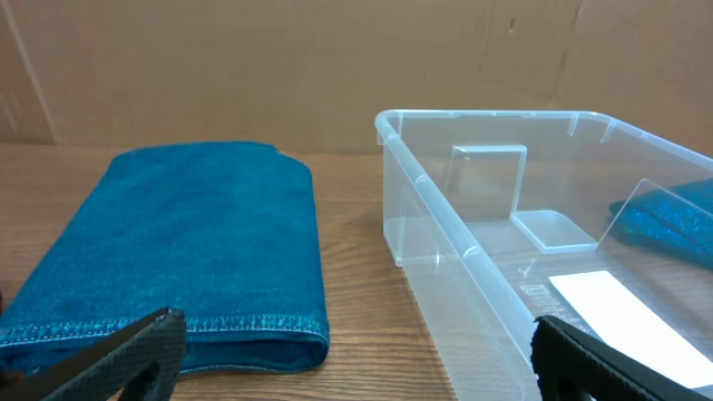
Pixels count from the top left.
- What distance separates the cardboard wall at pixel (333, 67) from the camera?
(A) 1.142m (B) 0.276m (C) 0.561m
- C
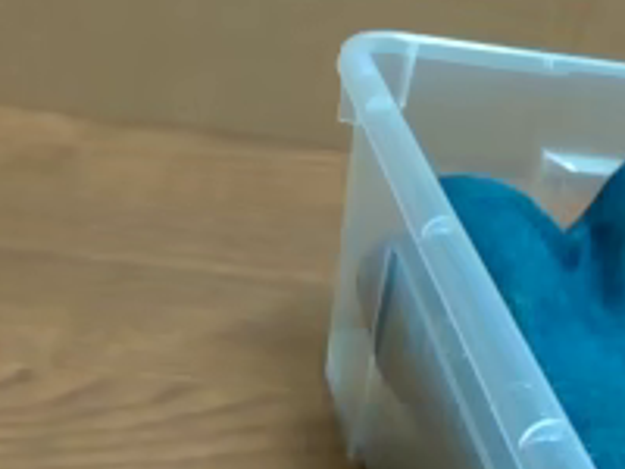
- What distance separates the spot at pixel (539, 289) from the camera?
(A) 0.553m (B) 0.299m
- B
